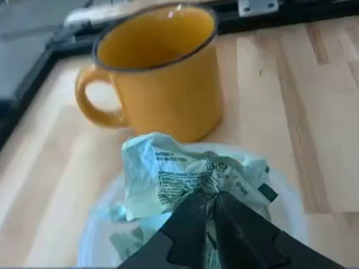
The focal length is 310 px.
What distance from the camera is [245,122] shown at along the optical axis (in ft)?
0.990

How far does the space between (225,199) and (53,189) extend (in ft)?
0.798

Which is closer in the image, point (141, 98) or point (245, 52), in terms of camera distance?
point (141, 98)

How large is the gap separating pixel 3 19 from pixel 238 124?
378.3cm

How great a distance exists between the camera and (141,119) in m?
0.278

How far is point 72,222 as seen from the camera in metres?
0.262

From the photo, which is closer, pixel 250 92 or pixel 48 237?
pixel 48 237

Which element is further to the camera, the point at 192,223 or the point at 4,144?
the point at 4,144

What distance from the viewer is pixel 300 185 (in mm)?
239

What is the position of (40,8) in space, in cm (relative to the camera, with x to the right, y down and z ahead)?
(-146.1, -132.7, 330.9)

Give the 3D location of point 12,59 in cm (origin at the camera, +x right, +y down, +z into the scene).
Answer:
(-139.4, -62.6, 261.3)

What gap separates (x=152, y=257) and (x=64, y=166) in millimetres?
276

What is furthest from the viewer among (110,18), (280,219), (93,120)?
(110,18)

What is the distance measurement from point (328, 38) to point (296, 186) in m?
0.218

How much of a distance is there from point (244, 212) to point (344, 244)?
0.513ft

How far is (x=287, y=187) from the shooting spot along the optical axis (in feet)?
0.788

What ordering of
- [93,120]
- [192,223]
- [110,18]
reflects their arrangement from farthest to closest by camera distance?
[110,18] → [93,120] → [192,223]

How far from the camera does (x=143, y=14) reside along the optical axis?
1.000 ft

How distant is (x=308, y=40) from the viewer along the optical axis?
14.82 inches

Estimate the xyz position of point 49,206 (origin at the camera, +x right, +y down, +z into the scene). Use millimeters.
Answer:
(-119, 67, 280)

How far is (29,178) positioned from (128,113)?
12.6 centimetres

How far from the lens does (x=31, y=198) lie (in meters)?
0.291

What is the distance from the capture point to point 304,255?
0.061m
